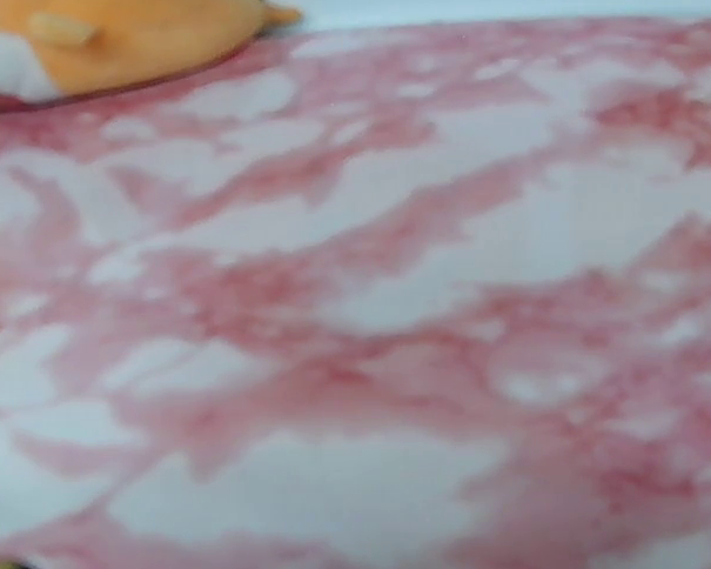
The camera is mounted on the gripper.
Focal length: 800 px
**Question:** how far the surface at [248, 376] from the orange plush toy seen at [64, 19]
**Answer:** As the crow flies, the surface at [248, 376] to the orange plush toy seen at [64, 19] is 19.8 centimeters.

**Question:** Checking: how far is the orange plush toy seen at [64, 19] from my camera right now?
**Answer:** From where the picture was taken, the orange plush toy seen at [64, 19] is about 32.8 centimeters away.

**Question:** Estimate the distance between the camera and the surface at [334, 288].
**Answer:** Judging by eye, the surface at [334, 288] is 27.2 centimeters from the camera.

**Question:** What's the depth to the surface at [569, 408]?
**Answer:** From the lens, the surface at [569, 408] is about 22.8 centimeters away.

